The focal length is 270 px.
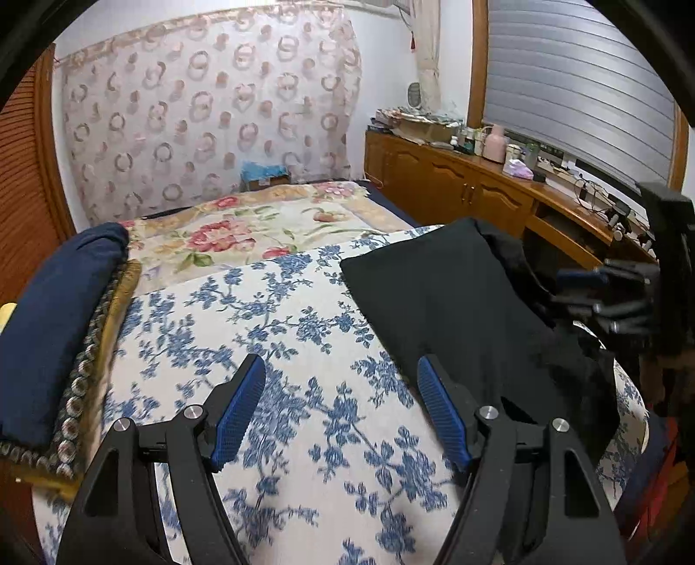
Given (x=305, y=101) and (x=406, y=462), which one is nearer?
(x=406, y=462)

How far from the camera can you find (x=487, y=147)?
1.274 metres

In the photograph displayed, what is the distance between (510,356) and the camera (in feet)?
0.687

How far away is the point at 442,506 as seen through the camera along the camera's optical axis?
0.127 meters

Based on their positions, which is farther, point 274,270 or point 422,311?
point 274,270

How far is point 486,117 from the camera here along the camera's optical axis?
4.429ft

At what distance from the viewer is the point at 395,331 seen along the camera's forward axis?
241 millimetres

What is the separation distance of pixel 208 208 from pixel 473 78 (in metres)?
1.853

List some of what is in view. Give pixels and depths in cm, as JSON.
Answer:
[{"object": "blue-flowered cloth", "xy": [269, 330], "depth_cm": 24.0}]

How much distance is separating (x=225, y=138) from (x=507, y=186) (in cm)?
173.9

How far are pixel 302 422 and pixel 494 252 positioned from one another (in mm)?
295

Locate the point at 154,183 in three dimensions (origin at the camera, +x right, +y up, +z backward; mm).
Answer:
(-1277, 756, -1404)

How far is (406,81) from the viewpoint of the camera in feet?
5.593

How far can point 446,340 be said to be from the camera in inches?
9.06

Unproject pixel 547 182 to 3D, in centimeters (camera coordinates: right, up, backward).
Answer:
(116.9, 63.2, -109.9)

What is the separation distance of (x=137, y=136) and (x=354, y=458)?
201.6cm

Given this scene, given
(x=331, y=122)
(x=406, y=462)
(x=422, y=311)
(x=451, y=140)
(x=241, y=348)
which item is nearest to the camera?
(x=406, y=462)

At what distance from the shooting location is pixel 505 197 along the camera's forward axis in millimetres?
1075
